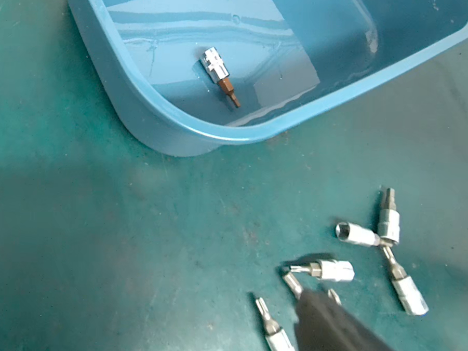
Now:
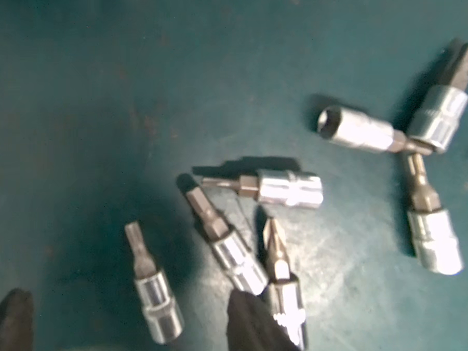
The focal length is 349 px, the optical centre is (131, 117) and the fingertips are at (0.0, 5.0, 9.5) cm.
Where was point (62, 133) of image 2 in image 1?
[209, 244]
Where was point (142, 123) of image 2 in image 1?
[250, 236]
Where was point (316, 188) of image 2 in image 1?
[349, 267]
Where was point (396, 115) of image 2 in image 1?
[369, 226]
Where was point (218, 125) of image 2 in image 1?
[288, 236]
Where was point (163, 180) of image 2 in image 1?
[268, 271]
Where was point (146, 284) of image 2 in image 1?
[273, 341]
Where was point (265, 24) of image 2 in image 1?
[298, 179]
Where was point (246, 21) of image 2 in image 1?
[289, 178]
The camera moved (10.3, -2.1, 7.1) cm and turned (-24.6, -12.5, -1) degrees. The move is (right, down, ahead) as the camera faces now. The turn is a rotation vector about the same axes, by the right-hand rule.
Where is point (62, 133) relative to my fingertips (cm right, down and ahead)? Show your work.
Match in image 1: (209, 244)
Lens distortion: small
Without the rotation = (209, 244) rotated by (24.6, 12.5, 1) degrees = (287, 94)
Disparity in x = 287 − 62 = 225 px
Pixels from centre = 287 − 131 = 156 px
Depth = (focal length × move right − pixels from centre × move ahead) / disparity = (349 × 10.3 − 156 × 7.1) / 225 = (3594.7 − 1107.6) / 225 = 2487.1 / 225 = 11.1 cm
Right of the camera = (x − centre x) × depth / focal length = (62 − 131) × 11.1 / 349 = -2.2 cm
Down from the camera = (y − centre y) × depth / focal length = (133 − 117) × 11.1 / 349 = 0.5 cm
Offset = (right, down, depth) − fingertips = (-2.2, 0.5, 11.1) − (0.0, 5.0, 9.5) = (-2.2, -4.5, 1.6) cm
Between the fingers? no
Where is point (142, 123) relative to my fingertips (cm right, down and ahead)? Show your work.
Match in image 1: (250, 236)
Lens distortion: small
Without the rotation = (250, 236) rotated by (24.6, 12.5, 1) degrees = (334, 88)
Disparity in x = 334 − 142 = 192 px
Pixels from centre = 334 − 131 = 203 px
Depth = (focal length × move right − pixels from centre × move ahead) / disparity = (349 × 10.3 − 203 × 7.1) / 192 = (3594.7 − 1441.3) / 192 = 2153.4 / 192 = 11.2 cm
Right of the camera = (x − centre x) × depth / focal length = (142 − 131) × 11.2 / 349 = 0.4 cm
Down from the camera = (y − centre y) × depth / focal length = (123 − 117) × 11.2 / 349 = 0.2 cm
Offset = (right, down, depth) − fingertips = (0.4, 0.2, 11.2) − (0.0, 5.0, 9.5) = (0.4, -4.8, 1.7) cm
Between the fingers? no
